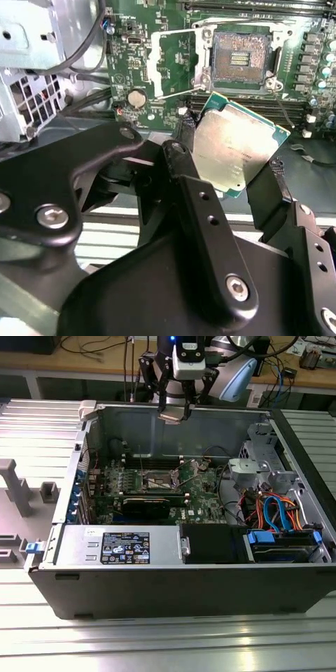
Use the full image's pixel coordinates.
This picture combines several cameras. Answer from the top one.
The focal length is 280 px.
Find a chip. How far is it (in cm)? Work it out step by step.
Position in the image: (241, 141)
Opposite edges: (195, 128), (263, 166)
Apparent size = sqrt((263 - 195)**2 + (166 - 128)**2) = 78 px
Physical size ~ 4.2 cm
Depth = focal length * physical size / apparent size = 280 * 4.2 / 78 = 15.1 cm
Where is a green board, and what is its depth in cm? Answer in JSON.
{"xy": [322, 78], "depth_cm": 30.6}
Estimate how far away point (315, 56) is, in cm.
29.1
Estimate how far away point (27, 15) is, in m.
0.203
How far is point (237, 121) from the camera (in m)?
0.136
